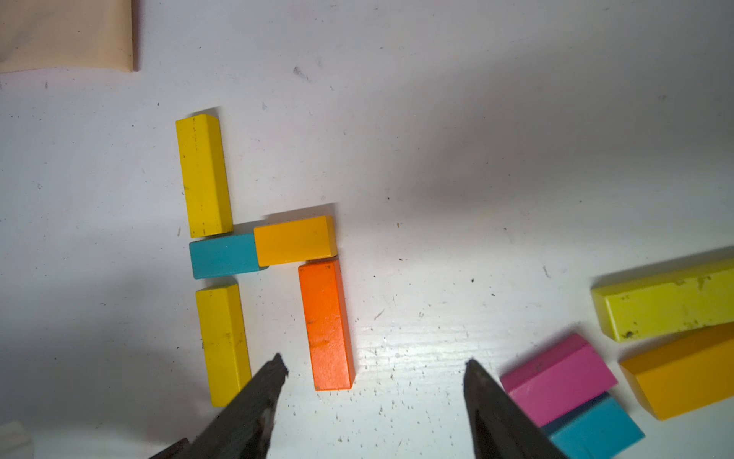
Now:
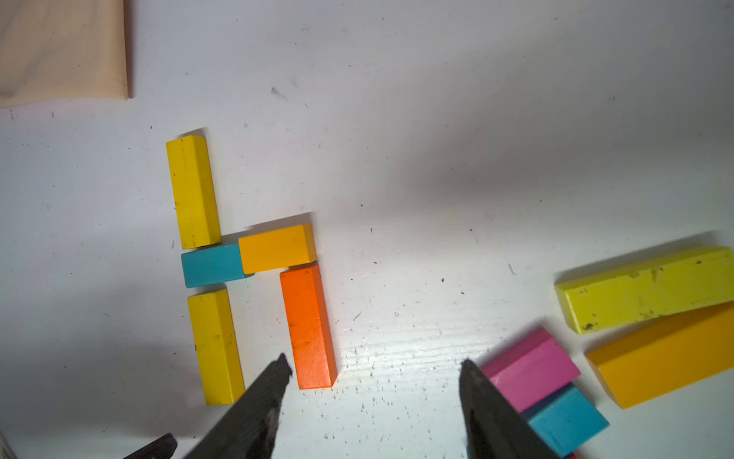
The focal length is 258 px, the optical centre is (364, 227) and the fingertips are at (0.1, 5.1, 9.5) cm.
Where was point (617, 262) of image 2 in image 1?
[661, 268]
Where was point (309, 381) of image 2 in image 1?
[327, 382]
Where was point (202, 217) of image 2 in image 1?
[214, 204]
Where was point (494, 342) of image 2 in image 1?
[524, 347]
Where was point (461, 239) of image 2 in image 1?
[493, 238]
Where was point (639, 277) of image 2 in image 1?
[684, 285]
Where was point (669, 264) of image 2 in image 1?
[717, 272]
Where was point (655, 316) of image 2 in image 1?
[699, 326]
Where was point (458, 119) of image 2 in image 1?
[495, 111]
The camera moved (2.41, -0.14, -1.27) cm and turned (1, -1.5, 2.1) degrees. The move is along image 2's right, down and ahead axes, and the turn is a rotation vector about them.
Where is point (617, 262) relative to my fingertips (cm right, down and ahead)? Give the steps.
In image 1: (661, 268)
Lens distortion: small
Without the rotation = (661, 268) rotated by (-1, 1.5, -2.1) degrees = (679, 263)
Parallax in x = 679 - 617 = 62 px
Pixels from centre = 679 - 364 = 315 px
Depth = (focal length · move right - pixels from centre · move ahead) / parallax = (258 · 2.41 - 315 · (-1.27)) / 62 = (621.78 - (-400.05)) / 62 = 1021.83 / 62 = 16.5 cm
Right of the camera = (x - centre x) · depth / focal length = (617 - 364) · 16.5 / 258 = 16.2 cm
Down from the camera = (y - centre y) · depth / focal length = (262 - 227) · 16.5 / 258 = 2.2 cm
From the fingertips = (right, down, depth) - fingertips = (16.2, 2.2, 16.5) - (0.1, 5.1, 9.5) = (16.1, -2.9, 7.0) cm
Between the fingers? no
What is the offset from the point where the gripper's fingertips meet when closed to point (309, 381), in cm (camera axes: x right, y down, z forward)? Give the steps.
In image 1: (327, 382)
Lens distortion: small
Without the rotation = (327, 382) rotated by (-1, 1.5, -2.1) degrees = (339, 389)
Parallax in x = 339 - 309 = 30 px
Pixels from centre = 339 - 364 = -25 px
Depth = (focal length · move right - pixels from centre · move ahead) / parallax = (258 · 2.41 - (-25) · (-1.27)) / 30 = (621.78 - 31.75) / 30 = 590.03 / 30 = 19.7 cm
Right of the camera ≈ -4.2 cm
Down from the camera ≈ 11.0 cm
From the fingertips = (right, down, depth) - fingertips = (-4.2, 11.0, 19.7) - (0.1, 5.1, 9.5) = (-4.3, 5.9, 10.2) cm
Between the fingers? no
